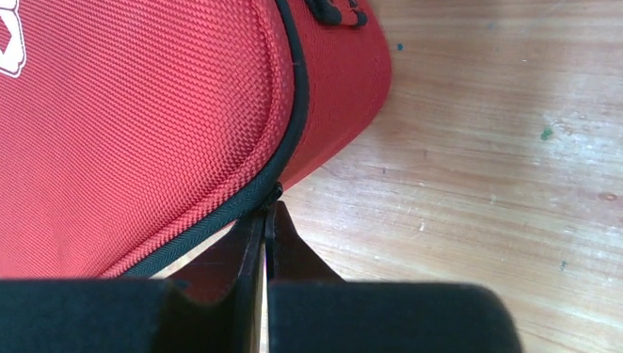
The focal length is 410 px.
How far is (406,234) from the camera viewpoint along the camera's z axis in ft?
0.646

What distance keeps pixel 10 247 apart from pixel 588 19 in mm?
261

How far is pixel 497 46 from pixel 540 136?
3.9cm

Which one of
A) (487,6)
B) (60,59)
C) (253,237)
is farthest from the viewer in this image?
(487,6)

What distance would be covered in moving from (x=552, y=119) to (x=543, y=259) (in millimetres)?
58

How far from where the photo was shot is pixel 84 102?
0.127 meters

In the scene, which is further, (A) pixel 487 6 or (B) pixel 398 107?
(B) pixel 398 107

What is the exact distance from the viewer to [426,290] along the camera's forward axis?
34mm

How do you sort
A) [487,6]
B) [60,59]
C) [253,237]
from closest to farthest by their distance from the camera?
[253,237], [60,59], [487,6]

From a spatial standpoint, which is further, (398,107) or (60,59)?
(398,107)

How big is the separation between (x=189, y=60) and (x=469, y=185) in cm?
12.9

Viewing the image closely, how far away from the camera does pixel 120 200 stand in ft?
0.428

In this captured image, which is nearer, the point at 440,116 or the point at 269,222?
the point at 269,222

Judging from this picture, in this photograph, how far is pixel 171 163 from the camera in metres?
0.115

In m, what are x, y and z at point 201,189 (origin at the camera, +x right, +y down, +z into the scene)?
(-0.031, 0.004, 0.114)

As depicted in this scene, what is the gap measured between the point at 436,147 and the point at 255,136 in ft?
0.336

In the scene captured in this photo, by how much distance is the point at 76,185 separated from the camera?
0.465ft

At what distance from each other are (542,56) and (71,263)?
0.658ft

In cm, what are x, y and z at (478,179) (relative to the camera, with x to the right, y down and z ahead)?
(7.0, 0.1, 17.6)

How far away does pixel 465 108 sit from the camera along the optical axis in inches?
6.70

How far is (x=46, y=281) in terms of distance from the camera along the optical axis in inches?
1.28

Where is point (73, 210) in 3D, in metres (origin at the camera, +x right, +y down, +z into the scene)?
(-0.090, 0.013, 0.147)

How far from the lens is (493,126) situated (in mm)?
167
